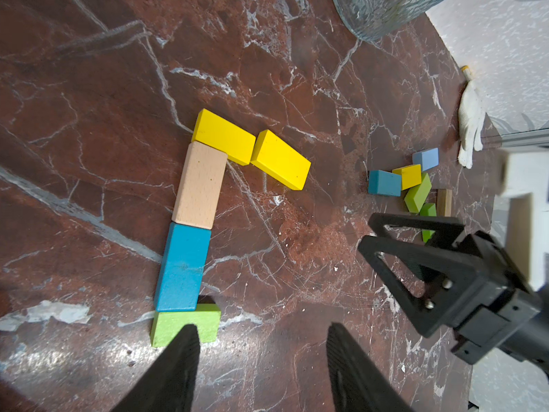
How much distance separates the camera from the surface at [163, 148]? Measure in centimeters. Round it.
17 cm.
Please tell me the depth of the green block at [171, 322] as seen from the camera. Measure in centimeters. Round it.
17 cm.
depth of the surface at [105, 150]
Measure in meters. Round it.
0.15 m.
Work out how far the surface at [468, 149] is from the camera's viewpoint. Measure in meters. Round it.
0.52 m.
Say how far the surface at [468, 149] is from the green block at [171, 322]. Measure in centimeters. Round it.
64 cm.
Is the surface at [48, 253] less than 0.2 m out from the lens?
Yes.
